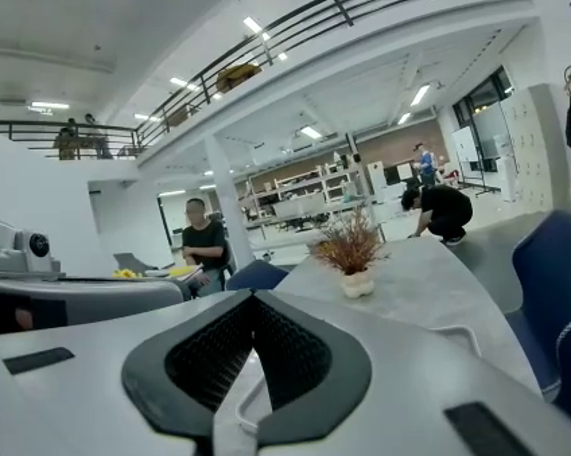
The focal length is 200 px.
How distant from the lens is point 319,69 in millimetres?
2113

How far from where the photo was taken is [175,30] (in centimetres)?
263.6

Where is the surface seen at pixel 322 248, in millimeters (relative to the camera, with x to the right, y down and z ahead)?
(111, 61, 621)

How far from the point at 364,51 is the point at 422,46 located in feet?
2.67

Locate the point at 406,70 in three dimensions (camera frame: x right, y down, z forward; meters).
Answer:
(2.197, -2.570, 2.672)

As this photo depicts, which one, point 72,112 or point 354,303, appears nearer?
point 354,303

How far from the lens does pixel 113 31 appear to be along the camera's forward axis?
2079 millimetres

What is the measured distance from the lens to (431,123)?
4.86m

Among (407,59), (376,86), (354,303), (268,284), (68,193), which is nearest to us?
(354,303)

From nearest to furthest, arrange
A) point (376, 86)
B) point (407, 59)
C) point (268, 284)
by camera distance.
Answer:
point (268, 284)
point (407, 59)
point (376, 86)

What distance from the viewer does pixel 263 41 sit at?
230.1cm

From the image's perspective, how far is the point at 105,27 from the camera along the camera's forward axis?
1.89 metres

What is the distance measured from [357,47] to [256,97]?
1513mm

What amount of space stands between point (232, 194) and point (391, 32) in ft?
10.42

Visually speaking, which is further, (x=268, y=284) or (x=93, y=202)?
(x=93, y=202)

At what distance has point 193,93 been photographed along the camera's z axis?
3282mm

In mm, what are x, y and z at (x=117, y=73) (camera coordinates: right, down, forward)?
(-4266, -3901, 3196)

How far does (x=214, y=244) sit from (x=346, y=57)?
265.6 centimetres

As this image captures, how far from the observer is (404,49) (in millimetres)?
1766

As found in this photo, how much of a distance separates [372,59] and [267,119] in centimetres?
220.3

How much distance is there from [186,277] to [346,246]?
3.356 feet

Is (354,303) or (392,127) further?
(392,127)

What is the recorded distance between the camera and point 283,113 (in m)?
3.50
